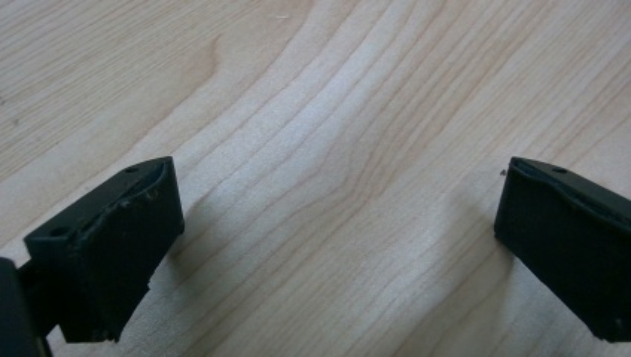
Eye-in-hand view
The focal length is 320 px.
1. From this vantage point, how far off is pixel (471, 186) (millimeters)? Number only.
99
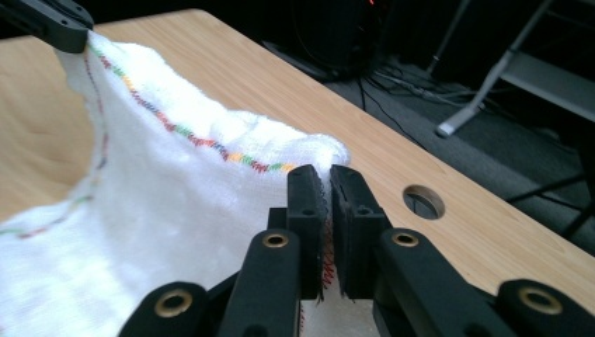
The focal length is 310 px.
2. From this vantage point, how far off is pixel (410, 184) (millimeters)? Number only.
358
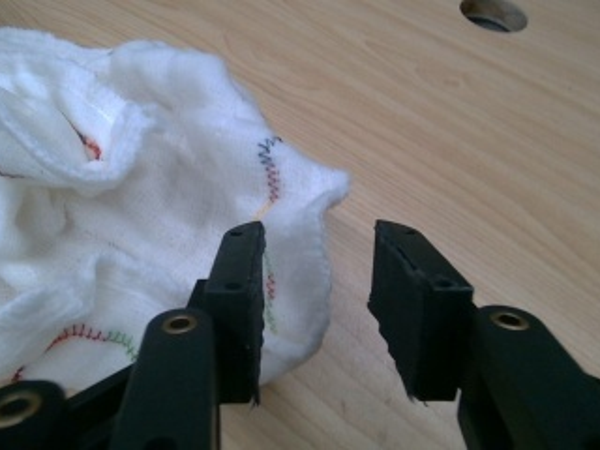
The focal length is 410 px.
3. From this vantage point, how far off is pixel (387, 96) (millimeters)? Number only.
243
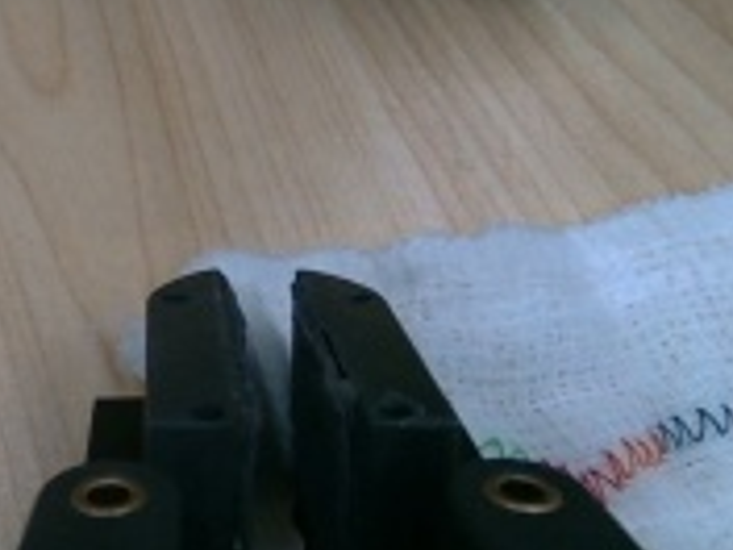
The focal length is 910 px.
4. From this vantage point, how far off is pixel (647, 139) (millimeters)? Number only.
150
